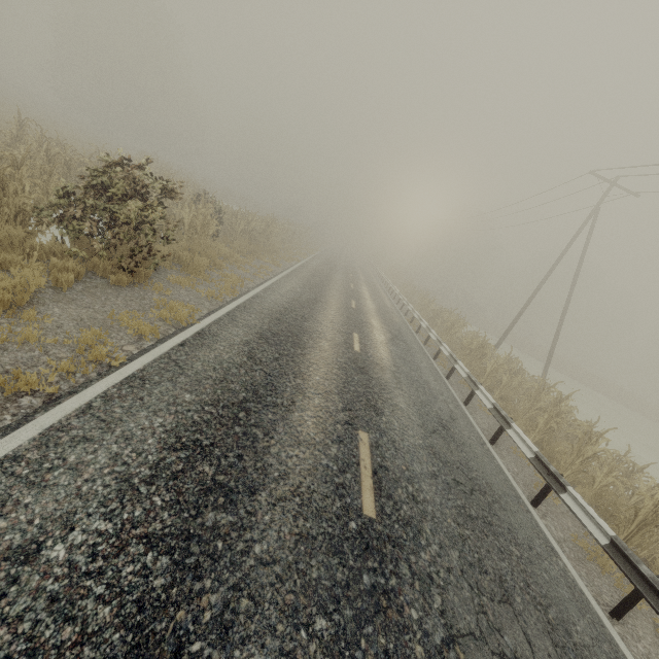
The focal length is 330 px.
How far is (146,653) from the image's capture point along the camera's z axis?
2092 millimetres

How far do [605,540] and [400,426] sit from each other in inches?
135

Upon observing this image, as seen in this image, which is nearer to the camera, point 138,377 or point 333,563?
point 333,563

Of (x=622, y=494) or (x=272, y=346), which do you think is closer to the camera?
(x=272, y=346)

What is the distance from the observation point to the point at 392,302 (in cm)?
2467

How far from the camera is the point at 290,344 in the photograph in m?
7.82

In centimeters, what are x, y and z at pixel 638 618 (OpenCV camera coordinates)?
(472, 441, 503)

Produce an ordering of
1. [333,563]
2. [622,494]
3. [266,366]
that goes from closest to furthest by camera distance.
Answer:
1. [333,563]
2. [266,366]
3. [622,494]

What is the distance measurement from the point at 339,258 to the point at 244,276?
82.7ft

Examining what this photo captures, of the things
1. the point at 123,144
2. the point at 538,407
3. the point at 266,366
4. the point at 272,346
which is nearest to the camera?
the point at 266,366

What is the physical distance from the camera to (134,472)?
319 cm

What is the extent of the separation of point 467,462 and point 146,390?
5912 mm

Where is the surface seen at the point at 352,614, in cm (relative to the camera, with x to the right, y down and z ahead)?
(20, 247, 286)

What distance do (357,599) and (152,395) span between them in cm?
327

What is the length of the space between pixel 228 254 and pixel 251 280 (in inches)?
101

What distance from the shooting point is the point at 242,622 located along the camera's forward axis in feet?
8.05

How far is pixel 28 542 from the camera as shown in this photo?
2.36 m

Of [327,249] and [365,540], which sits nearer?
[365,540]
